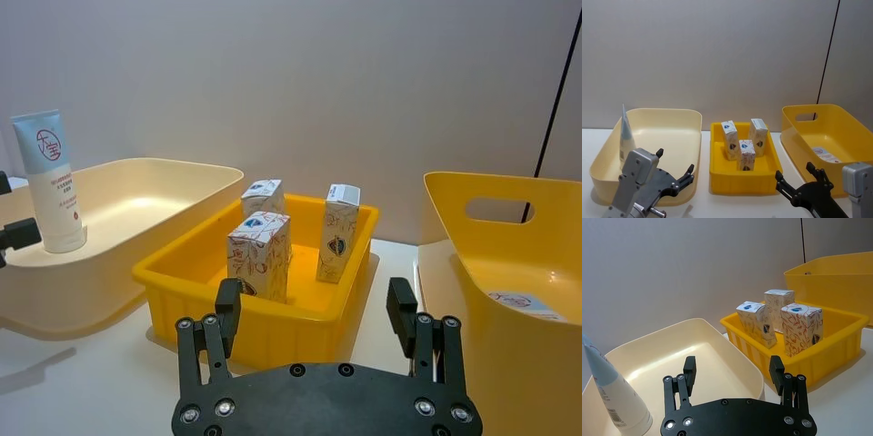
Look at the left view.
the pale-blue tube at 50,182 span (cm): 17.5
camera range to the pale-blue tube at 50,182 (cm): 42.7
